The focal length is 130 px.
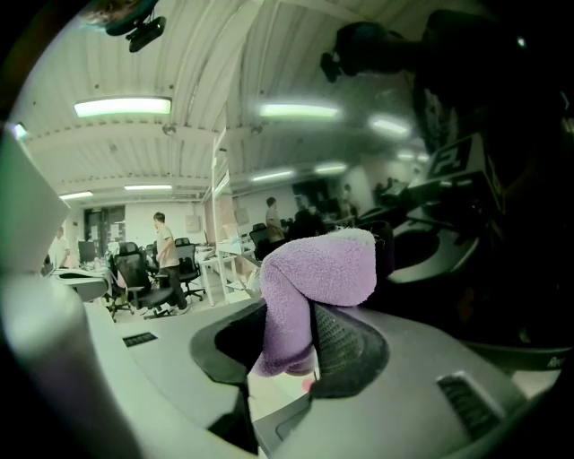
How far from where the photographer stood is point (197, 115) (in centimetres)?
162.0

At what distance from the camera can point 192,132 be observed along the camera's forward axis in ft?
6.057

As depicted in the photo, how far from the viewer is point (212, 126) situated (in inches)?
77.83

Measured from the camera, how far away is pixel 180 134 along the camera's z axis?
173.3cm

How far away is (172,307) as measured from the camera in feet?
6.477

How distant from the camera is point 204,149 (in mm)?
2553

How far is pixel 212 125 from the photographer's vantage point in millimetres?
1939

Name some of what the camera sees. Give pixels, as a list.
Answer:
- cloth (314, 278)
- reflecting glass (465, 178)
